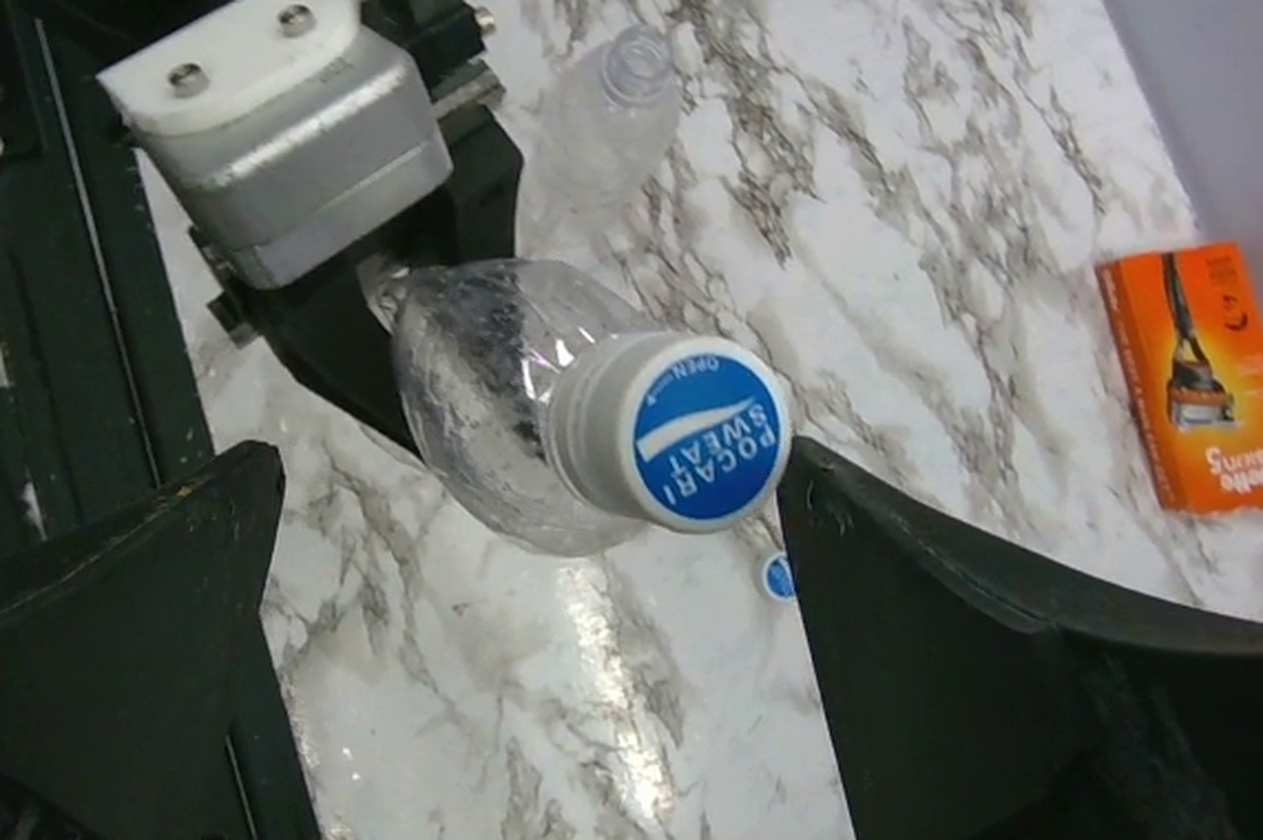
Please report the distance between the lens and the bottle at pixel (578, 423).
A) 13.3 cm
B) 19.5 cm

A

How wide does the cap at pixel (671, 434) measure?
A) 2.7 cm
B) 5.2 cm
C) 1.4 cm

A

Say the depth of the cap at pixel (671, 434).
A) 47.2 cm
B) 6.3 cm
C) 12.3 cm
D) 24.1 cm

C

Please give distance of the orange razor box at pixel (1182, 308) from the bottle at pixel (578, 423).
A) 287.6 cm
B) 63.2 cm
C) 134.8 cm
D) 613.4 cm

B

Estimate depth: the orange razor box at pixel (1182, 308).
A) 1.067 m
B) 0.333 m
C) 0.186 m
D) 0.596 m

D

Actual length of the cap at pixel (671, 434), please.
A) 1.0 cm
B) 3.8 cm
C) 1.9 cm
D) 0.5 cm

B

